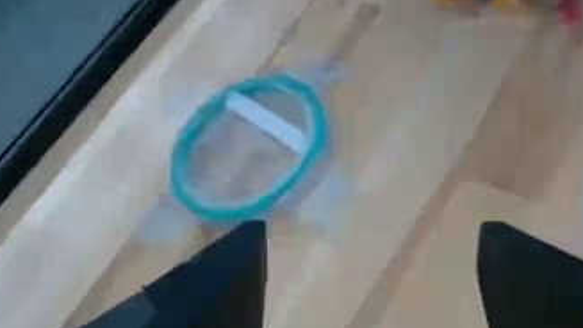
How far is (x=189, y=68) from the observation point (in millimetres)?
429

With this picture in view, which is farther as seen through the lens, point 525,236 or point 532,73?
point 532,73

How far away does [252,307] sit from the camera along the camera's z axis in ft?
0.306

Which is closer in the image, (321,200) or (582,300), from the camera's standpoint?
(582,300)

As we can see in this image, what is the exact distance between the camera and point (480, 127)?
0.303 meters

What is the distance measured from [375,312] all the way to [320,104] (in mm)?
133

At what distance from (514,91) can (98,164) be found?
0.909 ft

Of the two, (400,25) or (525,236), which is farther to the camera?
(400,25)

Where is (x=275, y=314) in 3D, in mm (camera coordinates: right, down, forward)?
(-8, 75, 289)

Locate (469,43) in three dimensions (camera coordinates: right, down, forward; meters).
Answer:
(0.106, -0.072, 0.339)

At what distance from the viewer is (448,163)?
299 mm

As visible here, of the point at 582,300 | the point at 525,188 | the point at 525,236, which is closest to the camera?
the point at 582,300

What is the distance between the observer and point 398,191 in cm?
30.1

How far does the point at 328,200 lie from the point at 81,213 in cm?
17.6

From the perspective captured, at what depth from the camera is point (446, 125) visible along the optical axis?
312 millimetres

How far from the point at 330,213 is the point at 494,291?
21.6 centimetres

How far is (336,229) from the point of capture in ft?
0.993

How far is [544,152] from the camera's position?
280 millimetres

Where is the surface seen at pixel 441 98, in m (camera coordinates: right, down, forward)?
(0.085, -0.037, 0.324)

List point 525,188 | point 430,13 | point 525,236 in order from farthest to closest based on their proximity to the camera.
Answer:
point 430,13, point 525,188, point 525,236

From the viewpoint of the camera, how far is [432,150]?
30.7 centimetres

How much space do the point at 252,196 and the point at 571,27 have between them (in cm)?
20.4

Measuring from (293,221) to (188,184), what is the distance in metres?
0.080
